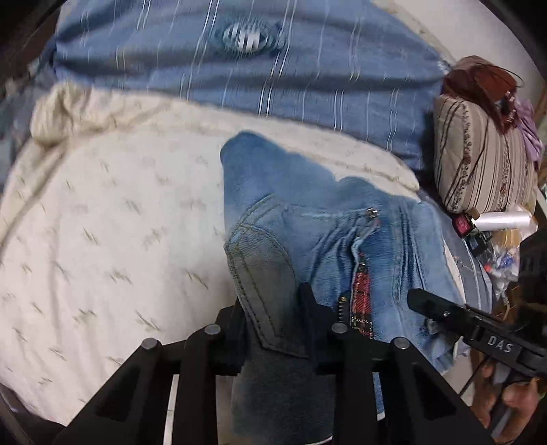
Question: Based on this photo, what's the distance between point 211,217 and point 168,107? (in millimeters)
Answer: approx. 270mm

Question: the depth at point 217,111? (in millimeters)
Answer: approx. 323mm

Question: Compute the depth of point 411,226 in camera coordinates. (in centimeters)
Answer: approx. 16.4cm

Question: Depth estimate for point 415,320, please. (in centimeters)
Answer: approx. 13.1cm

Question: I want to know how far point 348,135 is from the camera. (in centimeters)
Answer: approx. 39.2cm

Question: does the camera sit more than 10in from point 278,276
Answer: no

